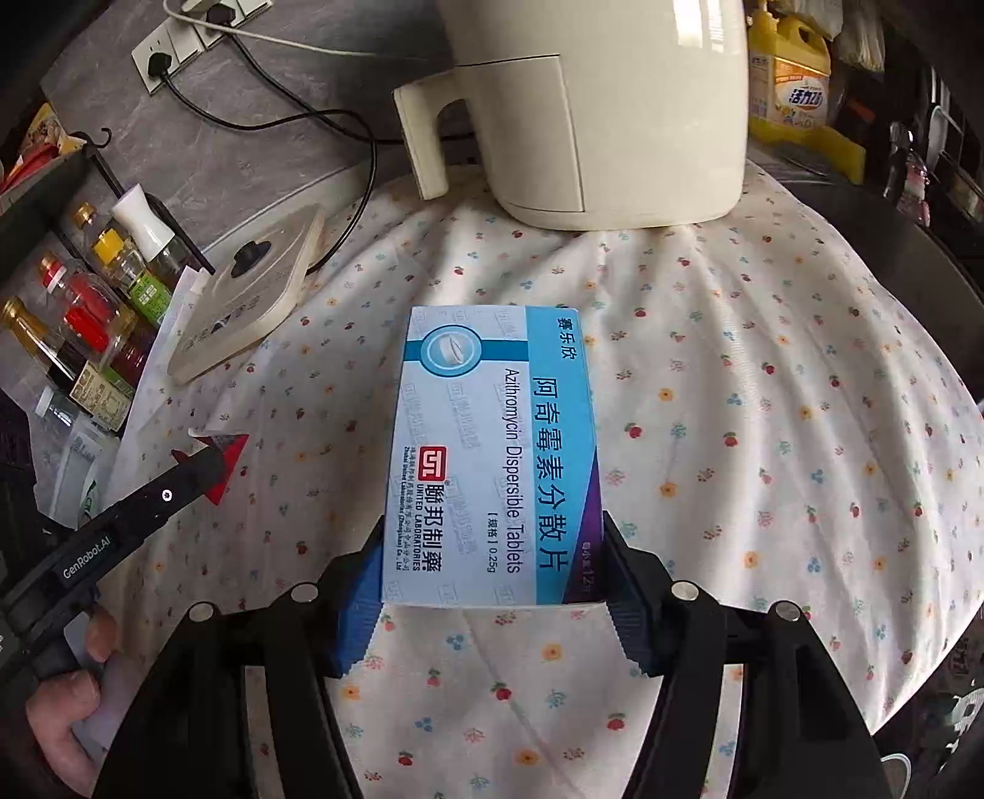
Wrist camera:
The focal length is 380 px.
1. Is the 0.049 meters opening of the gripper too small for the box at [493, 495]?
yes
2. To get the box at [493, 495] to the cream air fryer, which way does it have to go in the frame: down or up?
up
